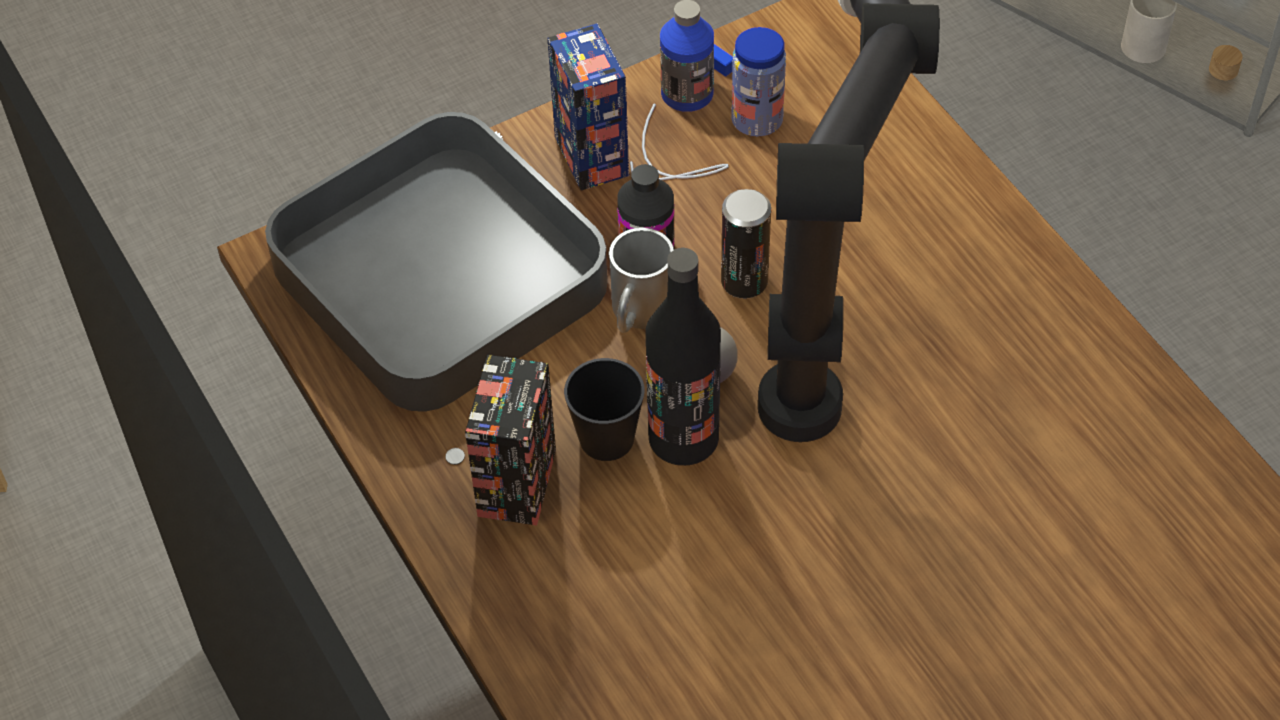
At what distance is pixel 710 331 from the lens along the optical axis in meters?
2.189

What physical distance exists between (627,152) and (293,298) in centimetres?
41.8

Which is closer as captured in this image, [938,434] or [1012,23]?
[938,434]

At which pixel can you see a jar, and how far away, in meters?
(758, 81), 2.531 meters

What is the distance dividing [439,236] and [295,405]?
936 mm

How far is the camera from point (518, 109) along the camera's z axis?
3.748m

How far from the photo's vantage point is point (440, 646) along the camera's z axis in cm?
313.5

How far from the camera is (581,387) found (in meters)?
2.327

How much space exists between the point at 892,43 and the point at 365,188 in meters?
0.709

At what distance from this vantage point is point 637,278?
2.376 metres

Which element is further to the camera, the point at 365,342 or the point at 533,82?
the point at 533,82

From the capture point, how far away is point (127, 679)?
10.214 ft

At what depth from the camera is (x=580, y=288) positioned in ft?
7.933

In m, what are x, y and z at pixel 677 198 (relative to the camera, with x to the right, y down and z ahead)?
(0.044, -0.188, 2.560)

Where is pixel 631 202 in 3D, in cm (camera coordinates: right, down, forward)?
(-0.9, -17.3, 242.4)

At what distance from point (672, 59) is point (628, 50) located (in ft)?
4.148

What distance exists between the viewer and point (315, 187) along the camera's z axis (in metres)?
2.499
